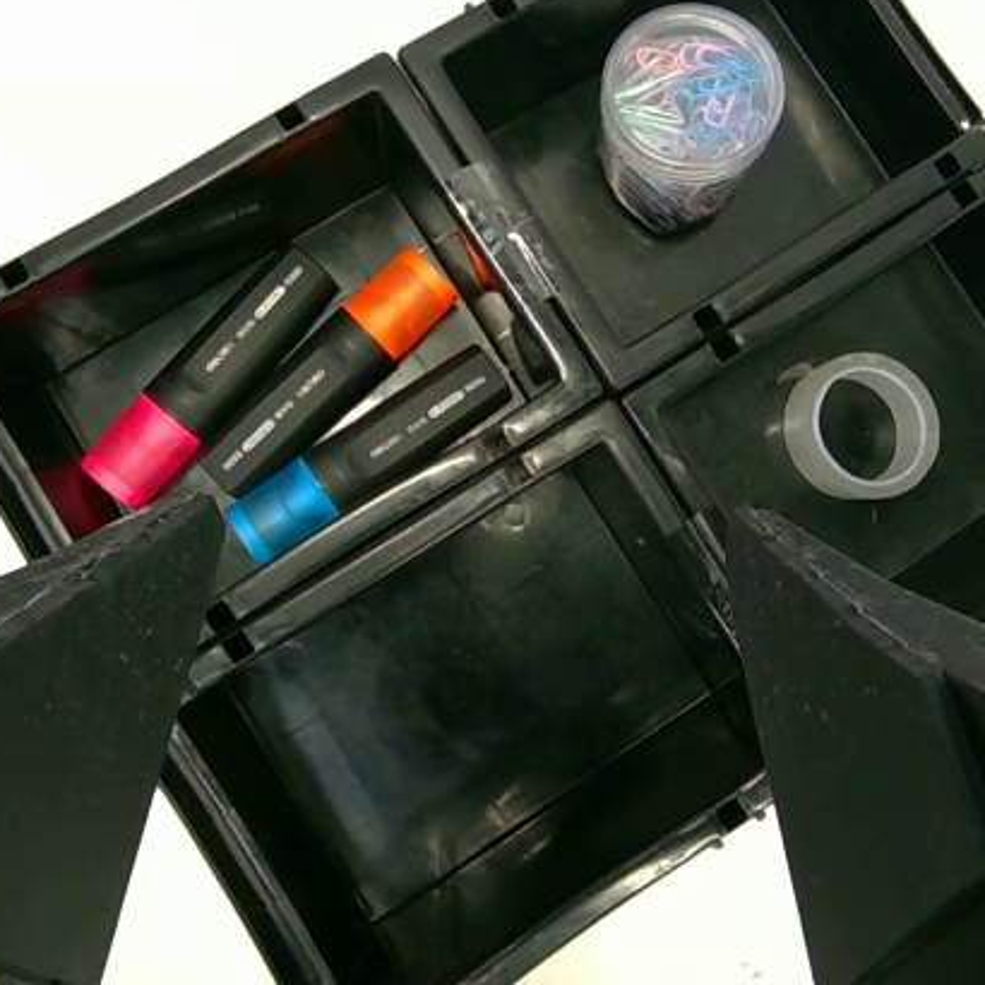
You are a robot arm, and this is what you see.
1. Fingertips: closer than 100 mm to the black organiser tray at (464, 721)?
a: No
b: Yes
a: No
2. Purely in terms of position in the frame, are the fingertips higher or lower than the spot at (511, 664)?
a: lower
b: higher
b: higher
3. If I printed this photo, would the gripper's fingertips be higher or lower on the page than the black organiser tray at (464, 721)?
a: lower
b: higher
b: higher
